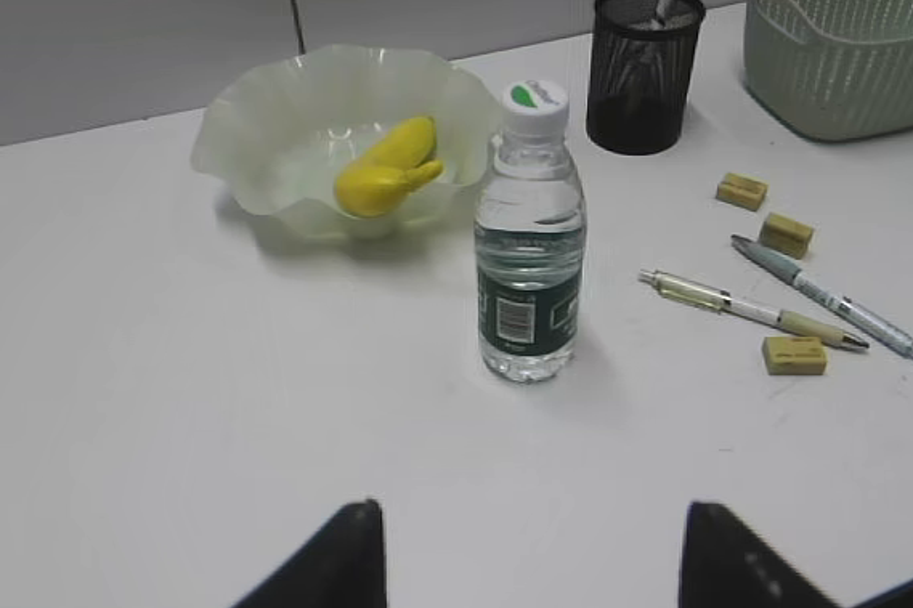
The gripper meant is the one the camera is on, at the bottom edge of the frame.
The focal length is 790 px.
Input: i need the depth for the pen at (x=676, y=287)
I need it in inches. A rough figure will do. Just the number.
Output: 20
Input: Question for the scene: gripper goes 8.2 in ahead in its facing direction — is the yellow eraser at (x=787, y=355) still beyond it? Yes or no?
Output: yes
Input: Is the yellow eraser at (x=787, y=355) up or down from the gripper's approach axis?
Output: down
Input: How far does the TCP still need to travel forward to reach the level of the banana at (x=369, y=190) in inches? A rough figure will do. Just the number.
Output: 15
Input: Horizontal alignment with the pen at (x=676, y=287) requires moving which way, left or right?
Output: right
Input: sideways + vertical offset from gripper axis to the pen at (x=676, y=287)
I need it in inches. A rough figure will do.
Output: 4 right / 3 down
